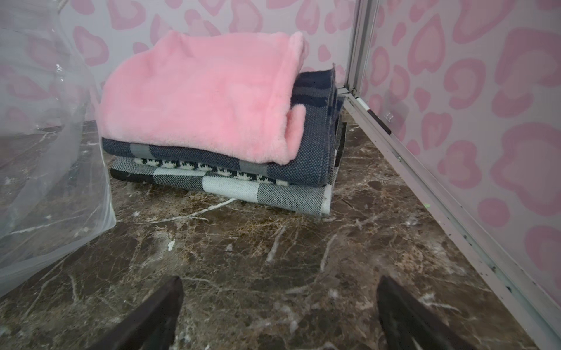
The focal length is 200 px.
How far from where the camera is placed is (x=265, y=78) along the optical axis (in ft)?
0.608

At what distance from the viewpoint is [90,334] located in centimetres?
17.0

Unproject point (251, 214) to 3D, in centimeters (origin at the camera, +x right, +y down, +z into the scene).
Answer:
(-3.3, 4.5, 24.1)

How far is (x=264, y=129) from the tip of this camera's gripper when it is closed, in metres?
0.113

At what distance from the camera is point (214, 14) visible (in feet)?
1.292

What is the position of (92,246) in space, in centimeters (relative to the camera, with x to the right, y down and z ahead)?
(-21.7, 7.7, 22.9)

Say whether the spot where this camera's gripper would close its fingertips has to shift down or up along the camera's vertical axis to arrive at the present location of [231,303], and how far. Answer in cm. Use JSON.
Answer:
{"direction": "down", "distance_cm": 5.8}

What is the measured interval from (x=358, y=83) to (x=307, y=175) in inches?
15.92

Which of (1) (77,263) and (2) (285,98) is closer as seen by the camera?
(2) (285,98)

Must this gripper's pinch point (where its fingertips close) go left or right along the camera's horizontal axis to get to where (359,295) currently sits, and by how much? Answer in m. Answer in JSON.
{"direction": "right", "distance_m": 0.072}

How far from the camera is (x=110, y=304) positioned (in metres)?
0.185

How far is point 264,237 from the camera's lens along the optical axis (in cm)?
21.9

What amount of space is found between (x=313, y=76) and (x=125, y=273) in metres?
0.325

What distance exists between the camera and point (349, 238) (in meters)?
0.213

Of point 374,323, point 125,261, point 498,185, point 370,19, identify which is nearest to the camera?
point 374,323

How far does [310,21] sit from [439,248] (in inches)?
17.80

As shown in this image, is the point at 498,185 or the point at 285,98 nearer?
the point at 285,98

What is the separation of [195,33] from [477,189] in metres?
0.551

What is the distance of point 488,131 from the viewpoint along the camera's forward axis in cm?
24.5

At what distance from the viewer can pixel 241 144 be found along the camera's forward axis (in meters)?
0.174

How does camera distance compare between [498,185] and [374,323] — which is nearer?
[374,323]

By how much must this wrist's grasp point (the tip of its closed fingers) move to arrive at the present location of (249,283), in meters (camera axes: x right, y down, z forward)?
(-0.029, 0.046, 0.094)

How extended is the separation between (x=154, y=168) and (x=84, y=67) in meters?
0.347

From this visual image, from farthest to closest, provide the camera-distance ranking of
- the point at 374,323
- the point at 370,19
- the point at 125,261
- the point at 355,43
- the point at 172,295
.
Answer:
the point at 355,43 > the point at 370,19 > the point at 125,261 > the point at 374,323 > the point at 172,295

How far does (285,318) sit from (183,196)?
190 millimetres

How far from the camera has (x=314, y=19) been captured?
0.423m

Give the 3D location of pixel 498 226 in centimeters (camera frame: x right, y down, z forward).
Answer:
(27.5, 5.9, 24.4)
